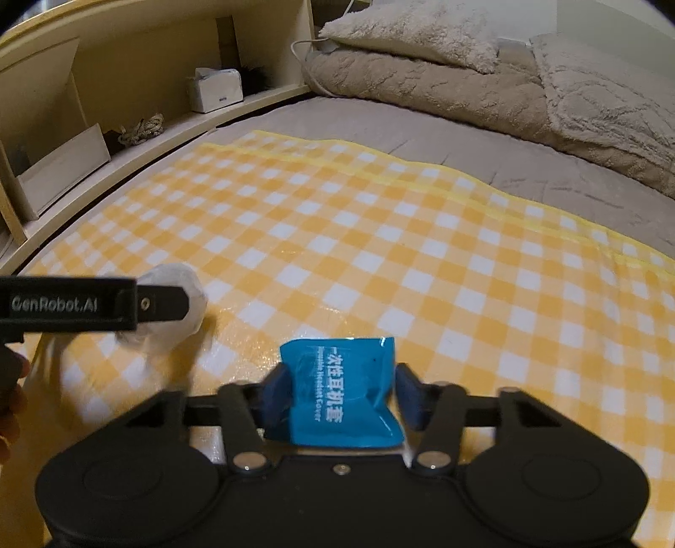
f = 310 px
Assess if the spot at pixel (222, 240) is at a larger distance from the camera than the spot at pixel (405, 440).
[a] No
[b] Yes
[b] Yes
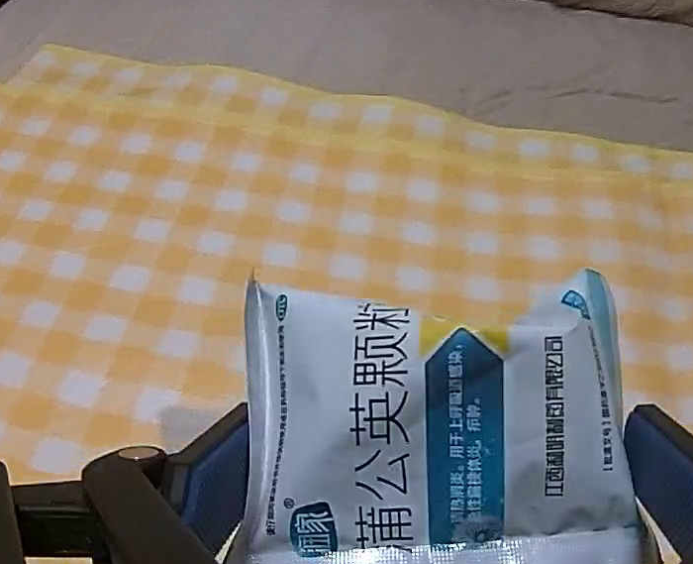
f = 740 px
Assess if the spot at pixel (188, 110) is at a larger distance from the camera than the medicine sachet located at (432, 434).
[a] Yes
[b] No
[a] Yes
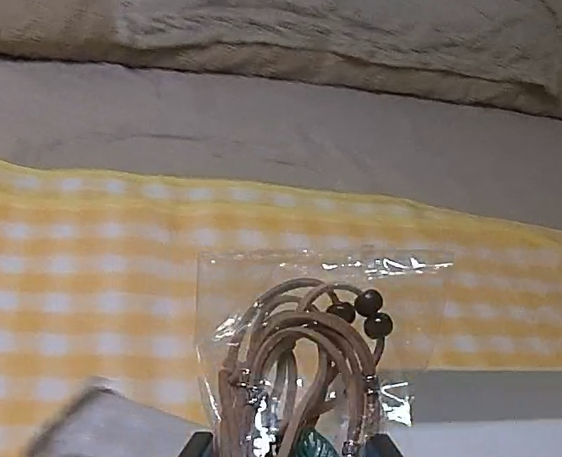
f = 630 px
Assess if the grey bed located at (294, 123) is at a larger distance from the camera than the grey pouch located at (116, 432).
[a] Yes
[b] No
[a] Yes
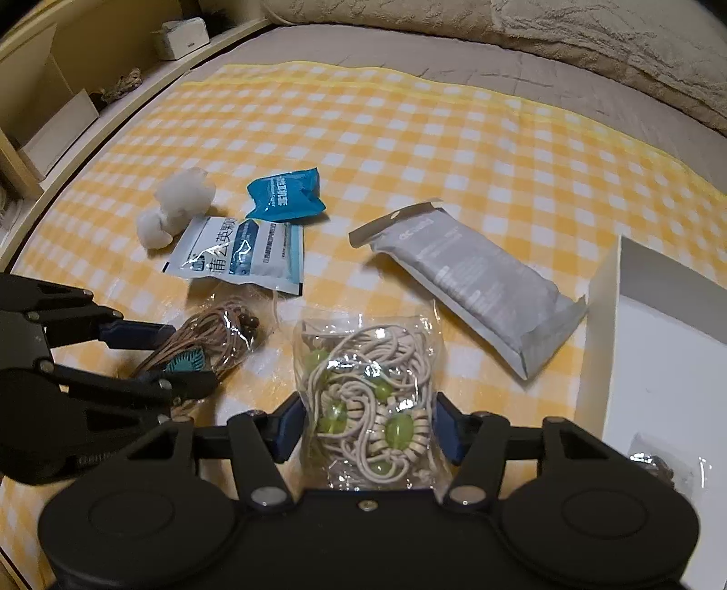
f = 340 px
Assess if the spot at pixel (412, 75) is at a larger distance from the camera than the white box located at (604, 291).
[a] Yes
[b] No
[a] Yes
